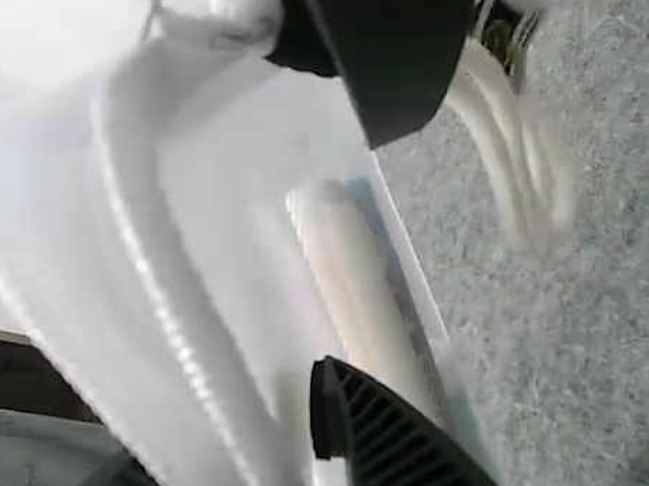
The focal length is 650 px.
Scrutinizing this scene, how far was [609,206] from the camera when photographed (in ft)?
1.04

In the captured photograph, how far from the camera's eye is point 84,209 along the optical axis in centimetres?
11.8

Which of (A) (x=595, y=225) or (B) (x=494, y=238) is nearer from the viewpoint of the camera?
(A) (x=595, y=225)

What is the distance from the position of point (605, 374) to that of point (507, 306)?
0.254 feet

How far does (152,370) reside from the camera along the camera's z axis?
0.395 feet

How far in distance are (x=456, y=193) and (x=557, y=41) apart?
0.357ft

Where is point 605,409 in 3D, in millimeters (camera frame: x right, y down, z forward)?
(122, 73, 281)

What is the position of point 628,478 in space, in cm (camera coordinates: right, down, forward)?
(12.4, 9.6, 26.2)

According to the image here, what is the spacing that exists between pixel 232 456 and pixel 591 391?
219 mm

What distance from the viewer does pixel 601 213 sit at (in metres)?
0.32

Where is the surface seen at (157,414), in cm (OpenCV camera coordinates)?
(-3.1, 3.2, 12.0)

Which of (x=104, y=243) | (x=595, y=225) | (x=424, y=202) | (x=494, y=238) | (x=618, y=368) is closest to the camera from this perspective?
(x=104, y=243)

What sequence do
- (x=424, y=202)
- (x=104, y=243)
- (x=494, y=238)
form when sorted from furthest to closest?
(x=424, y=202), (x=494, y=238), (x=104, y=243)

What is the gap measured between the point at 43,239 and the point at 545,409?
0.26 meters

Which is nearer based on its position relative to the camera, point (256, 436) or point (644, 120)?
point (256, 436)

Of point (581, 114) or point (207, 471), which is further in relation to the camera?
point (581, 114)

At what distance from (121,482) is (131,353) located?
24mm

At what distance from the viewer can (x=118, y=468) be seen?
12.1 cm

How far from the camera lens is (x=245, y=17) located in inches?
5.48

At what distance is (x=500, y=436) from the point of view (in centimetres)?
33.0

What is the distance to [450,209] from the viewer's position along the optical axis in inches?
17.14

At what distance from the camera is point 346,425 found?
140 mm

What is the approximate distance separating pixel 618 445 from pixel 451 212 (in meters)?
0.20
